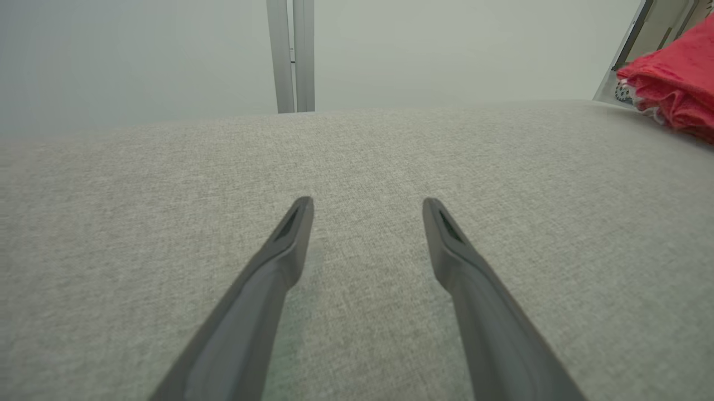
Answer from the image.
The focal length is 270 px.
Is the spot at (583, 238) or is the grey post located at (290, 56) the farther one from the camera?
The grey post located at (290, 56).
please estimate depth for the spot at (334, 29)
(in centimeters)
50.9 cm.
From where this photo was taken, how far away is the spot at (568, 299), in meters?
0.104 m.
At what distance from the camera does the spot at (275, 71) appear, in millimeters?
515 mm.
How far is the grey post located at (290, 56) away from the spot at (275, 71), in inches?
1.6 in.
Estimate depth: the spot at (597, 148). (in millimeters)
228 mm.
